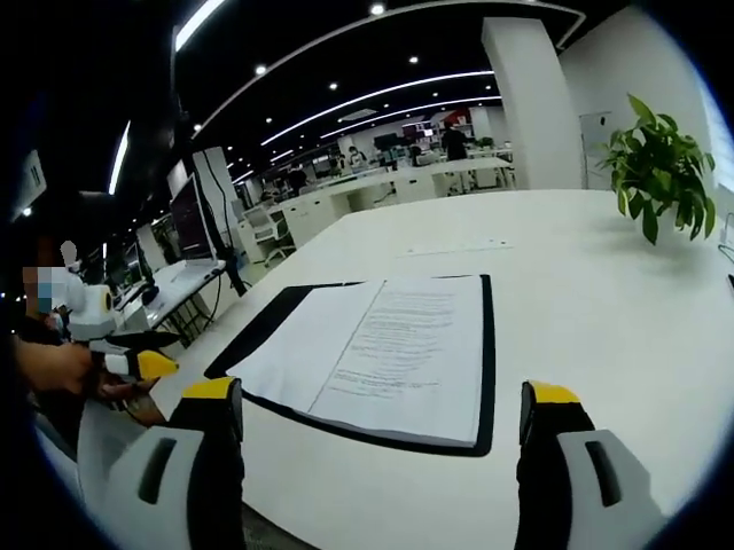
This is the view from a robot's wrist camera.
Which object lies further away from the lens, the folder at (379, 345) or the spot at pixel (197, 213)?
the spot at pixel (197, 213)

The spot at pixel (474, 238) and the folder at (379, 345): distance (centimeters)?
39.0 cm

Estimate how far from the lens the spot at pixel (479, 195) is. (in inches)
37.1 in

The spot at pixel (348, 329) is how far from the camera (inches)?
14.7 in

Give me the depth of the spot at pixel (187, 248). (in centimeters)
60.3 cm

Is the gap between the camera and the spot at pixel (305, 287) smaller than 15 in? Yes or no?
no

